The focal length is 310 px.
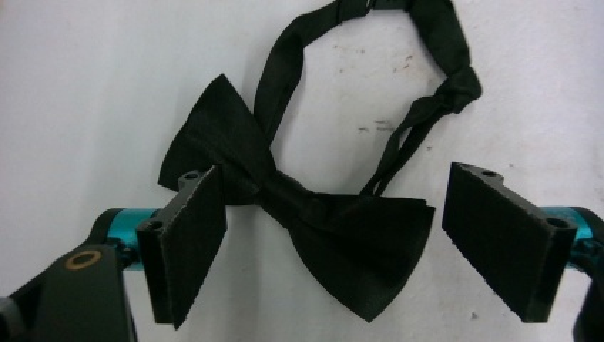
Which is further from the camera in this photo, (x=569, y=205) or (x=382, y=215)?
(x=569, y=205)

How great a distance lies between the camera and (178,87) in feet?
0.42

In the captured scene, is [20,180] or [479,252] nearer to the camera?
[479,252]

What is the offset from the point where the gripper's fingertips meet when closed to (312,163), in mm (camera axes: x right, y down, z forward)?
(-4, -10, 14)

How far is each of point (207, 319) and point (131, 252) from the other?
58 mm

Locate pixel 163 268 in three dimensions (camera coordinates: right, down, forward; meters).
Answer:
(-0.029, 0.020, 0.064)

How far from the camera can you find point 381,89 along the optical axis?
0.445 ft

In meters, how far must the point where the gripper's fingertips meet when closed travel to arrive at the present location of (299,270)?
0.03

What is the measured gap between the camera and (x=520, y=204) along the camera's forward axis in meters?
0.07

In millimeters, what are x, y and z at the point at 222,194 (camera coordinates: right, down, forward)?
(-24, 7, 95)

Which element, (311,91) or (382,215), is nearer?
(382,215)

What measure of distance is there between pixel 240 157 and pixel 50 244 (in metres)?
0.08

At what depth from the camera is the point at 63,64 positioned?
12.5 cm

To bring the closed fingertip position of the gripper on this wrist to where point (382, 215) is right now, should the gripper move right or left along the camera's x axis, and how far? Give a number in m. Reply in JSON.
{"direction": "right", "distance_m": 0.018}

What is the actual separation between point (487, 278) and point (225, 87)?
10.2 cm

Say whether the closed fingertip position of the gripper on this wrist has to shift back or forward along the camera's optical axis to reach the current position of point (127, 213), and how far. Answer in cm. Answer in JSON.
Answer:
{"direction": "back", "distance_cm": 3.8}

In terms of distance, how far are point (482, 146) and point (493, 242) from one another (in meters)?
0.07

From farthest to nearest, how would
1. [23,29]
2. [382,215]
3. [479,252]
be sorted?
[23,29]
[382,215]
[479,252]

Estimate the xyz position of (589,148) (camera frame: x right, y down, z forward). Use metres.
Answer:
(0.131, -0.010, 0.140)

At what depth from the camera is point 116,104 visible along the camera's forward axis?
0.407ft

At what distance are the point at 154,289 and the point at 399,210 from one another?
7.4cm

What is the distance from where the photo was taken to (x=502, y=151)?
5.35 inches

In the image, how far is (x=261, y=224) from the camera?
12.0 cm

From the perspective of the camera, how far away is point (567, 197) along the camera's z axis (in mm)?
135

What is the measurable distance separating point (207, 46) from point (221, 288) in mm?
99

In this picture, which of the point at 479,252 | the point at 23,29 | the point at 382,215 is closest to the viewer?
the point at 479,252

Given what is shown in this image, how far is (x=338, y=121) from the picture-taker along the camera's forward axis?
13.1cm
